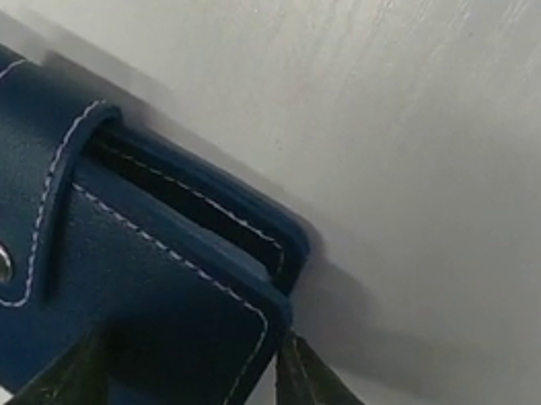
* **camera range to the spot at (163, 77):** 14.0 cm
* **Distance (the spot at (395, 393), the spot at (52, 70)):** 8.7 cm
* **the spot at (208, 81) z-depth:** 13.6 cm
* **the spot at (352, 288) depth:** 14.2 cm
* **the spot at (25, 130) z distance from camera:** 13.3 cm
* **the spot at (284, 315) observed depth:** 12.9 cm
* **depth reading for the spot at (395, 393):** 14.9 cm
